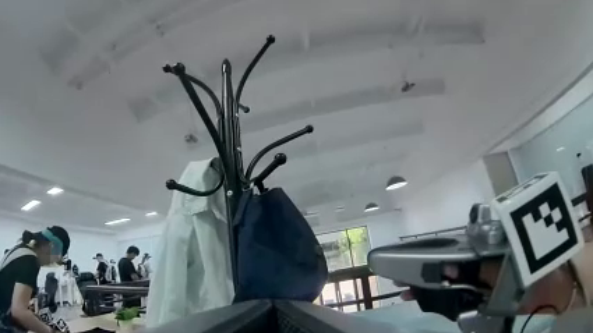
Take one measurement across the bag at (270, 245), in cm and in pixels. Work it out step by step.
True span ≈ 12.9 cm
Edges: (238, 246), (319, 244)
Span in pixels = √((319 - 238)² + (246 - 244)²) = 81 px
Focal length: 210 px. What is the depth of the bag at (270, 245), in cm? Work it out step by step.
Distance from the camera = focal length × true span / span in pixels = 210 × 12.9 / 81 = 33.4 cm
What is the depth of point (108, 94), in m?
2.33
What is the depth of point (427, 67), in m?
2.59
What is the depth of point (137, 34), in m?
1.69
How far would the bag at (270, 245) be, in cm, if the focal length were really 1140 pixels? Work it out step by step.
Distance from the camera = focal length × true span / span in pixels = 1140 × 12.9 / 81 = 181.6 cm
